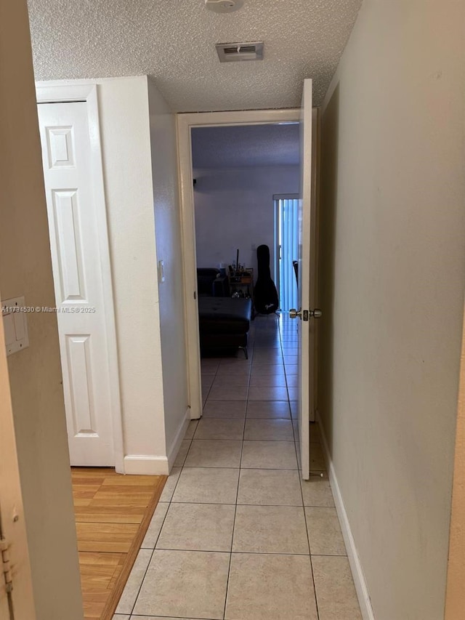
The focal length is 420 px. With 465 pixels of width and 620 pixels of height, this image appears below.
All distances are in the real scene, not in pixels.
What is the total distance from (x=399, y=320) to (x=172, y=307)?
1786 mm

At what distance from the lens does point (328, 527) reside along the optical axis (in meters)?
2.00

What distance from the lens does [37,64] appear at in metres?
1.98

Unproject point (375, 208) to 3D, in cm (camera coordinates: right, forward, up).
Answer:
(46, 137, 33)

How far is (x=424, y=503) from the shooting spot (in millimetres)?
952

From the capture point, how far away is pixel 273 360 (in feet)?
15.2

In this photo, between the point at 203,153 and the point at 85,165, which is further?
the point at 203,153

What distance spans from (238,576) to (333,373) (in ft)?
3.60

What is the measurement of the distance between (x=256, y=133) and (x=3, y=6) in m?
3.69

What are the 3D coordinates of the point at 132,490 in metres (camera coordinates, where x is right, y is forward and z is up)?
(-0.55, 2.33, -0.99)

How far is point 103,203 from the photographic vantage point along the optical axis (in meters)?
2.24

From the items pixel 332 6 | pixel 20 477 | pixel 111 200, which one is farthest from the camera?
pixel 111 200

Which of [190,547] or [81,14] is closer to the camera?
[81,14]

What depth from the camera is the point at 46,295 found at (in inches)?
43.1

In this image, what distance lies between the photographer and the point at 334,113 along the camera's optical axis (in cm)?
221

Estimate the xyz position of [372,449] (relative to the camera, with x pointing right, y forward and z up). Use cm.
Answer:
(47, 143, -47)

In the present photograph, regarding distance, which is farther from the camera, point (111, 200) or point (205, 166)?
point (205, 166)

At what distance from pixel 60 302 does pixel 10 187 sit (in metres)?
1.56

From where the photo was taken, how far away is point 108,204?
88.7 inches

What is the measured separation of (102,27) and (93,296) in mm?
1288

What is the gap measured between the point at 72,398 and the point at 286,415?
1572mm

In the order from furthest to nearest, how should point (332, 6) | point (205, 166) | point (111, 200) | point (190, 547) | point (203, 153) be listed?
point (205, 166) > point (203, 153) > point (111, 200) > point (190, 547) > point (332, 6)

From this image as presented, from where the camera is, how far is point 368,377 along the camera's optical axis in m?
1.50
